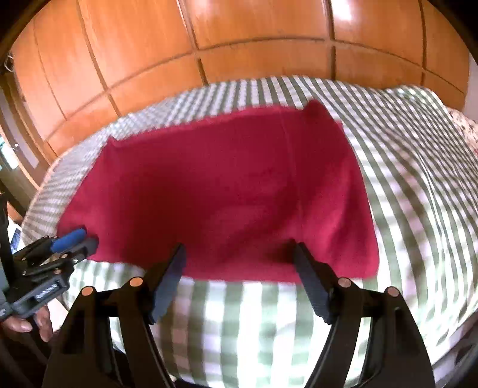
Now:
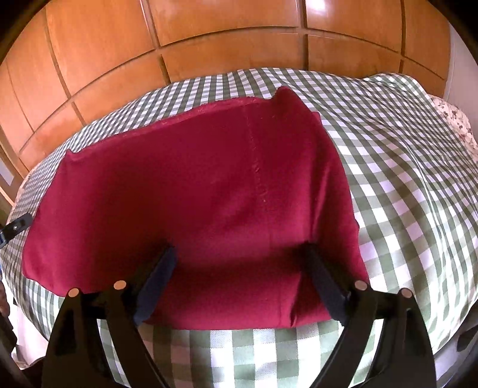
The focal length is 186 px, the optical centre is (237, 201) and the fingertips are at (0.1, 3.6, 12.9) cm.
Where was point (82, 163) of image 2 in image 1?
[125, 150]
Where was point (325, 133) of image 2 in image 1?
[345, 142]
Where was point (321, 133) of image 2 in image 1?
[342, 142]
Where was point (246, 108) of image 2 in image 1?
[280, 115]
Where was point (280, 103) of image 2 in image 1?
[310, 113]
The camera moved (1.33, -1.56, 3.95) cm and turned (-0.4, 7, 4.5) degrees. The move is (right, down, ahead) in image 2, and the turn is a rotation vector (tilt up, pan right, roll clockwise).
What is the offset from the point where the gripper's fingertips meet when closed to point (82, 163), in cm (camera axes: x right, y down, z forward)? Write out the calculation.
Same point in image 1: (125, 150)
Lens distortion: too large to triangulate
Depth ~ 20.5 cm
Right of the camera ~ -23.6 cm
Down from the camera ~ -5.9 cm
Offset = (right, down, depth) - fingertips = (-23.6, -5.9, 20.5) - (0.1, 3.6, 12.9) = (-23.7, -9.5, 7.6) cm
Is that point where the fingertips would close? no
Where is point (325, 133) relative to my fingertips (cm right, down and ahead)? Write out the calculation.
Same point in image 1: (345, 142)
Lens distortion: too large to triangulate
Depth ~ 15.1 cm
Right of the camera ~ 8.2 cm
Down from the camera ~ -6.4 cm
Offset = (right, down, depth) - fingertips = (8.2, -6.4, 15.1) - (0.1, 3.6, 12.9) = (8.1, -10.0, 2.2) cm
Is that point where the fingertips would close? no
